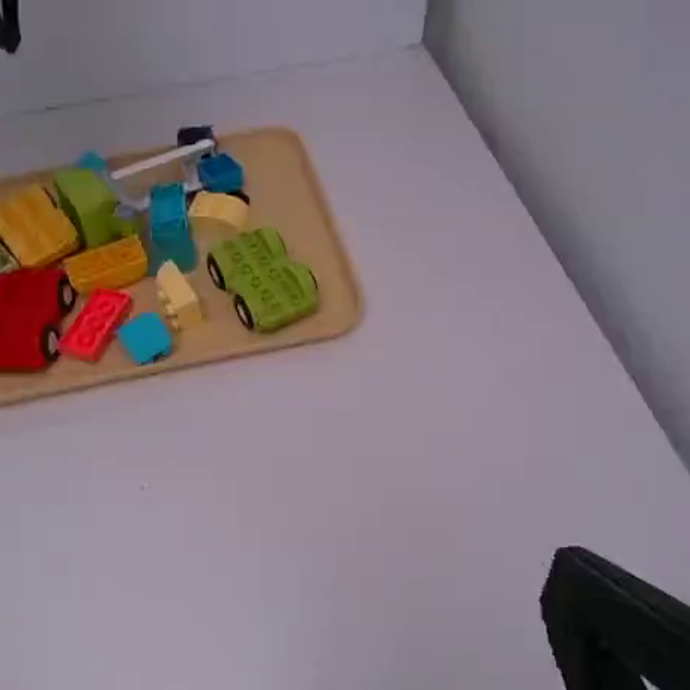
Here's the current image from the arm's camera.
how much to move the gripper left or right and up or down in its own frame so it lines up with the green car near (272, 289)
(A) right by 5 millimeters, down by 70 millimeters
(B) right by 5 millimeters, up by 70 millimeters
(A) right by 5 millimeters, down by 70 millimeters
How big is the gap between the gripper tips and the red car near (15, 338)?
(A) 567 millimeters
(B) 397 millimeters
(B) 397 millimeters
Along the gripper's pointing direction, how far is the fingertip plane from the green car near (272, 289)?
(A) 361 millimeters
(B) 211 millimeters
(A) 361 millimeters
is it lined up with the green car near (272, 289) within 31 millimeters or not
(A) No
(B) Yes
(A) No
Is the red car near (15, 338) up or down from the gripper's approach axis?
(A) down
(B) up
(A) down
